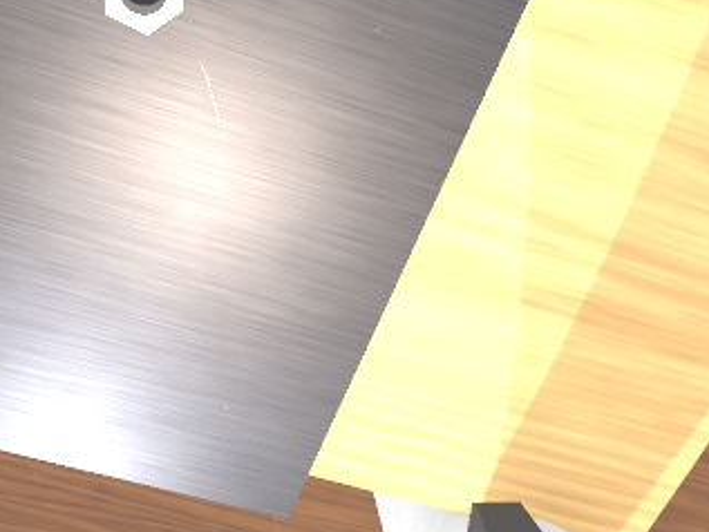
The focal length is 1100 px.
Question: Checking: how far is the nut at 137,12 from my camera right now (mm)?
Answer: Roughly 371 mm

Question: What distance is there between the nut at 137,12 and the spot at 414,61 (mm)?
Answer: Roughly 101 mm

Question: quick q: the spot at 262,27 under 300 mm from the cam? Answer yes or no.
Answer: No

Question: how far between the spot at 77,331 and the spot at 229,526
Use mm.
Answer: Roughly 1278 mm

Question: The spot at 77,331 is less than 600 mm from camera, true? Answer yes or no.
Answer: Yes

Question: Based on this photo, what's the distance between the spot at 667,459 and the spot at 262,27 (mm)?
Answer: Roughly 268 mm

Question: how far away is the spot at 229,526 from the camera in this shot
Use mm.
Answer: Roughly 1651 mm

